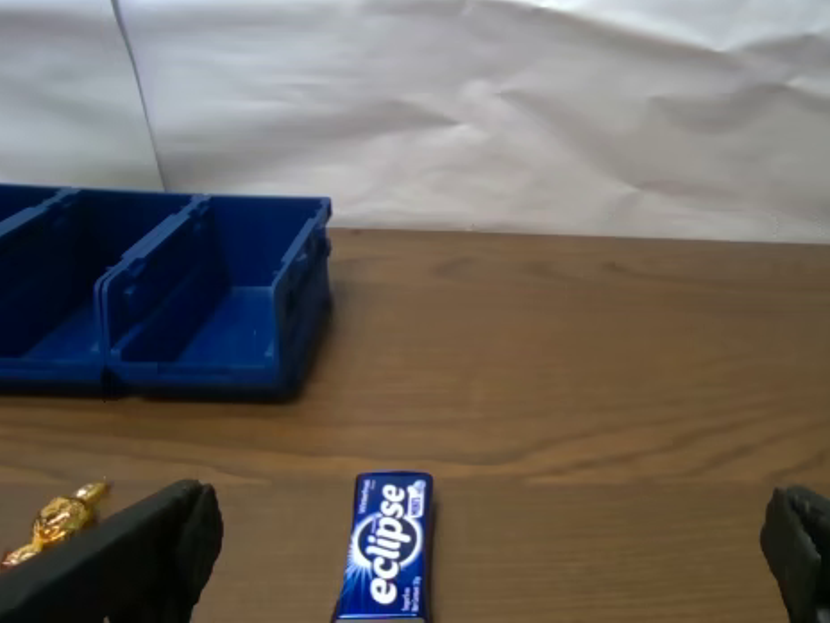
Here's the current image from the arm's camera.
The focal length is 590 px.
Query: If the gripper were moved 6 centimeters forward, would its fingertips pass beyond the gold candy at (68, 514)? (yes/no)
Result: no
Query: Can you tell me if the blue pack at (390, 530) is right or left of the gold candy at (68, 514) in this shot?
Result: right
